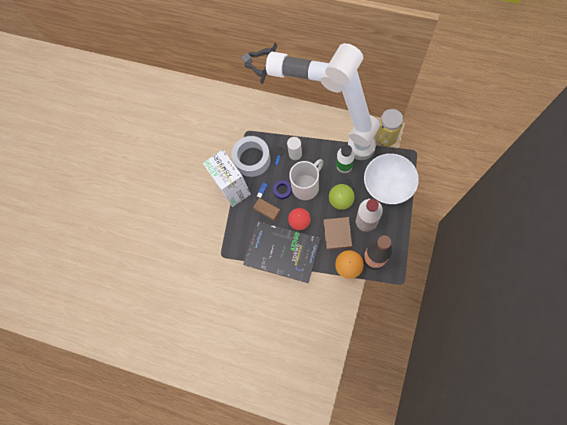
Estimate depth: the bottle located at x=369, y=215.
4.1 ft
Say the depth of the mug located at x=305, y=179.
4.6 ft
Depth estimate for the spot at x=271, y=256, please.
4.4 ft
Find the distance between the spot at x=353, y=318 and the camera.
4.3 ft
